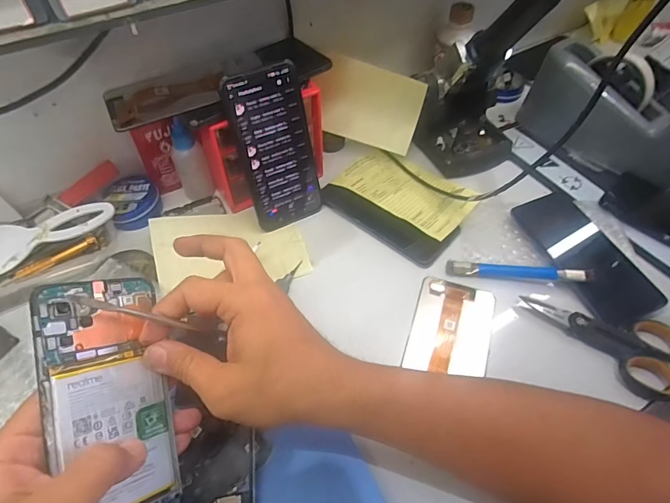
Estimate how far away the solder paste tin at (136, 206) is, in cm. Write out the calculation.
Edge pixels: (124, 177), (145, 227)
Actual size across the line of sight ≈ 6.3 cm
Apparent size = √((145 − 124)² + (227 − 177)²) = 54 px
Focal length ≈ 430 px
Distance from the camera = focal length × actual size ÷ apparent size = 430 × 6.3 ÷ 54 = 50.2 cm
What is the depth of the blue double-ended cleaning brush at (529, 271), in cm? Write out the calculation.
Edge pixels: (446, 268), (594, 277)
Actual size across the line of sight ≈ 15.1 cm
Apparent size = √((594 − 446)² + (277 − 268)²) = 148 px
Distance from the camera = focal length × actual size ÷ apparent size = 430 × 15.1 ÷ 148 = 43.9 cm
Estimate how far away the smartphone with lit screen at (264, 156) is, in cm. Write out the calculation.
Edge pixels: (253, 70), (299, 220)
Actual size across the line of sight ≈ 16.3 cm
Apparent size = √((299 − 253)² + (220 − 70)²) = 157 px
Distance from the camera = focal length × actual size ÷ apparent size = 430 × 16.3 ÷ 157 = 44.6 cm
